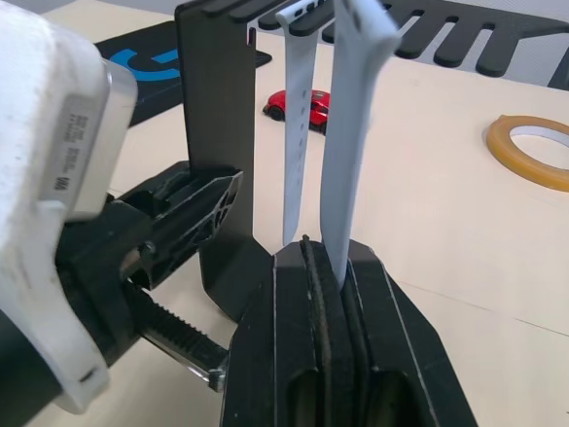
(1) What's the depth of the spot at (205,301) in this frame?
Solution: ~24 cm
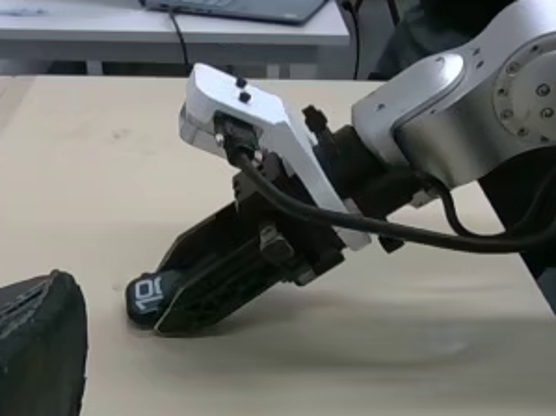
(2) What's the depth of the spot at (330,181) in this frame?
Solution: ~34 cm
